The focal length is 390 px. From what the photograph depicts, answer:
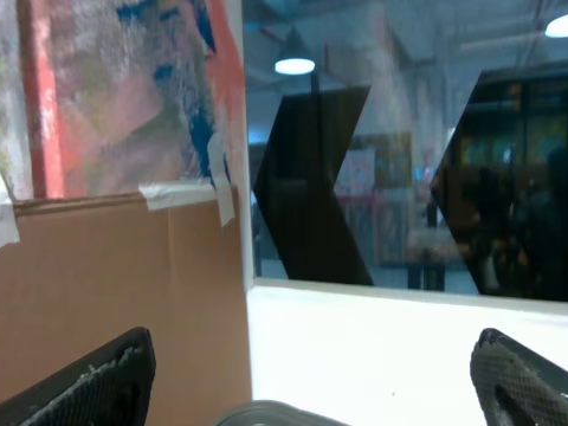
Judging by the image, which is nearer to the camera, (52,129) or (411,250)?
(52,129)

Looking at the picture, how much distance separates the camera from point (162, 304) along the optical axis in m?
0.690

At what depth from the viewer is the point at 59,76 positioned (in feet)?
1.741

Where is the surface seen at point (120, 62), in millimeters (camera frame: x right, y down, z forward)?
(-252, -233, 609)

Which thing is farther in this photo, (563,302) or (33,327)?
(563,302)

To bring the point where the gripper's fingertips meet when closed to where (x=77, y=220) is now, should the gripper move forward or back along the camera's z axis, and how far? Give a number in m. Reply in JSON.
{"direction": "forward", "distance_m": 0.460}

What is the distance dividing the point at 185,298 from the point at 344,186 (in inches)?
15.27

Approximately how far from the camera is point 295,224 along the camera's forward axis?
872mm

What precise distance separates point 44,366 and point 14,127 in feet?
1.003

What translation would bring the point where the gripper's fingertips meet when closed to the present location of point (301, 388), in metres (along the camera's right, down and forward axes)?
(0.035, 0.371, 0.787)

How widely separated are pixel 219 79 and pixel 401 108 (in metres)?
0.379

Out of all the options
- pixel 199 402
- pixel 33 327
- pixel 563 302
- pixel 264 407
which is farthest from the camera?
pixel 199 402

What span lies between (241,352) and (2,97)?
0.668m

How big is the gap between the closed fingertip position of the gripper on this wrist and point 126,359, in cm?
4.2

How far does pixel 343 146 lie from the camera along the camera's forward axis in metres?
0.795

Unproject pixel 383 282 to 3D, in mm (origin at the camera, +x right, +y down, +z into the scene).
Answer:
(210, 145, 793)

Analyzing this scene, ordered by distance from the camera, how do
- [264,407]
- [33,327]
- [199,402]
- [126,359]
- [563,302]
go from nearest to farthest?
[126,359] < [33,327] < [264,407] < [563,302] < [199,402]

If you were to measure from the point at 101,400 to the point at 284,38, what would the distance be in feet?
2.792

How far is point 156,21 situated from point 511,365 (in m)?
0.741

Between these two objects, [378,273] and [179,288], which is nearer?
[179,288]

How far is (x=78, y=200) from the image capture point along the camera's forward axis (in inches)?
21.85

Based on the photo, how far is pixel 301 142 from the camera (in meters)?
0.840

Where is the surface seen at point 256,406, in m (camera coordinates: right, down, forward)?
(-0.042, 0.298, 0.593)

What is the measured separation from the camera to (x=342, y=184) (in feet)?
2.648

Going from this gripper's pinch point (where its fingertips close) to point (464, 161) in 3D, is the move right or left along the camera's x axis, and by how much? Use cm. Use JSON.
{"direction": "right", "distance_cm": 32.9}

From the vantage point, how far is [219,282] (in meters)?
0.822

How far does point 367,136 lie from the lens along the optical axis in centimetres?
76.9
